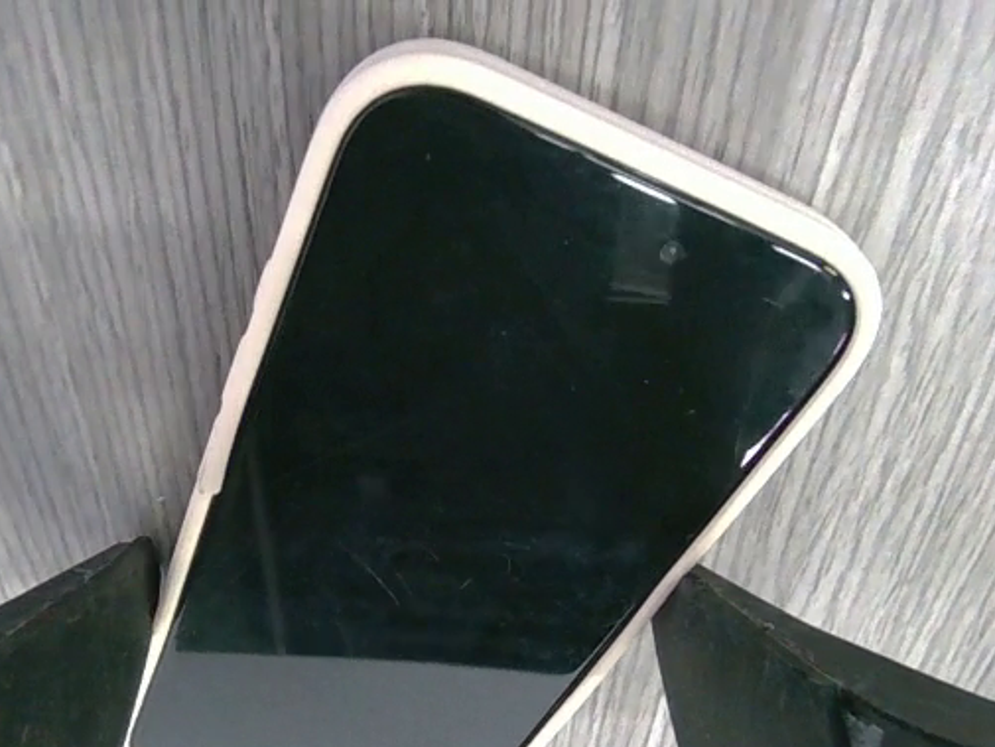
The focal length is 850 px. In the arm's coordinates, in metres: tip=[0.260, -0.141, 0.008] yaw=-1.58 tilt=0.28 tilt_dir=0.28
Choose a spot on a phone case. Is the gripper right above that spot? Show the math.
Phone case: pixel (257, 375)
Where the gripper would land: (399, 572)
Error right in the picture ≈ -0.019 m
Error up in the picture ≈ 0.043 m
Picture right, in the arm's axes = (cos(yaw), sin(yaw)) = (cos(-1.58), sin(-1.58)) = (-0.009, -1.000)
Picture up, in the arm's axes = (-sin(yaw), cos(yaw)) = (1.000, -0.009)
Move = error right * picture right + error up * picture up = -0.019 * (-0.009, -1.000) + 0.043 * (1.000, -0.009) = (0.043, 0.019) m
New position = tip + move = (0.260, -0.141) + (0.043, 0.019) = (0.303, -0.122) m
Distance to move = sqrt(0.043^2 + 0.019^2) = 0.047 m
Lined up (within 0.02 m)? 0.047 >= 0.02, so no
